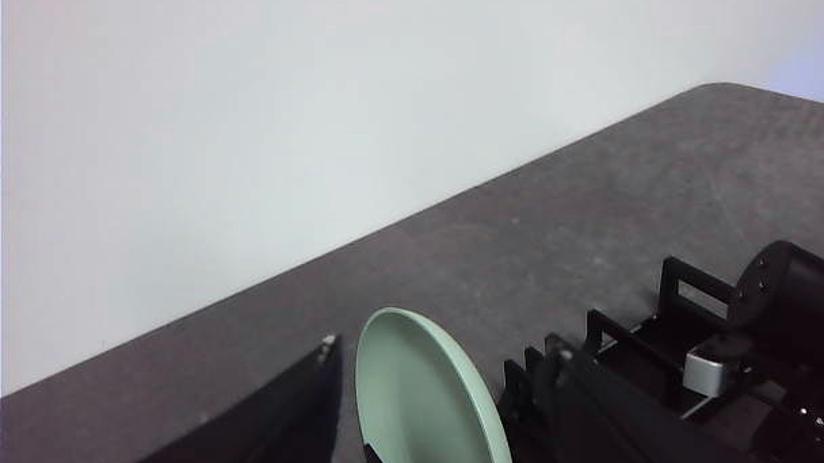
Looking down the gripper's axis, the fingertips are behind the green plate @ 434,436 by 27.1 cm.
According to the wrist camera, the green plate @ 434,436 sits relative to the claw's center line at 23.9 cm down.
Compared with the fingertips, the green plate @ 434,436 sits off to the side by 0.7 cm to the left.
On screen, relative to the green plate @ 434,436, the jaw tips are higher.
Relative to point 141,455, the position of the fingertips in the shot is higher.
